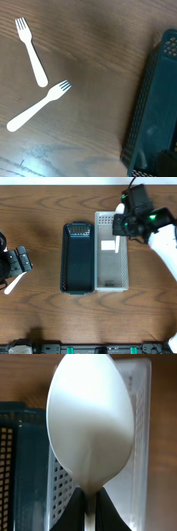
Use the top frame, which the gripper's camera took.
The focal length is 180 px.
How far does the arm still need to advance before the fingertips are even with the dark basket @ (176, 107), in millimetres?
278 millimetres.
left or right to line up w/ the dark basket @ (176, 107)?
Right.
